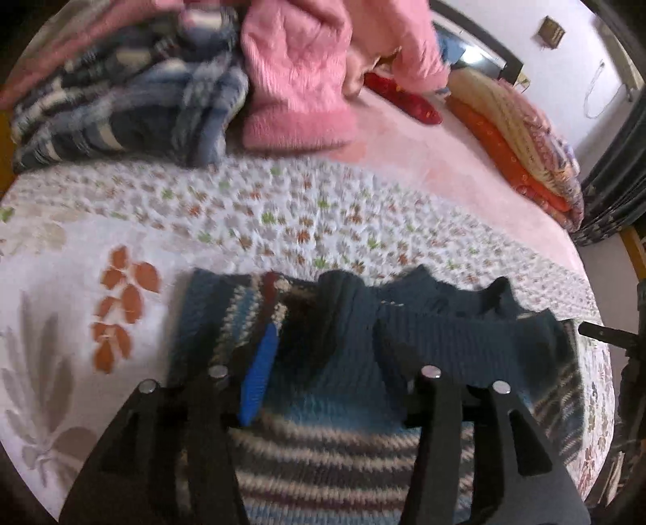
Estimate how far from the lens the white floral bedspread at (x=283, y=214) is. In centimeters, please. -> approximately 21.6 cm
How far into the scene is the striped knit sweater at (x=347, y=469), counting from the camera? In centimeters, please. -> approximately 11.8 cm
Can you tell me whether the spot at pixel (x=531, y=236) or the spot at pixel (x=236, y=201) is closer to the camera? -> the spot at pixel (x=236, y=201)
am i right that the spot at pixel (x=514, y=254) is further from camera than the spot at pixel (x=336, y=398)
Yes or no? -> yes
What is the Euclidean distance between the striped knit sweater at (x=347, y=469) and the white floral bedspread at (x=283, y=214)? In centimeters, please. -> approximately 20.7 cm
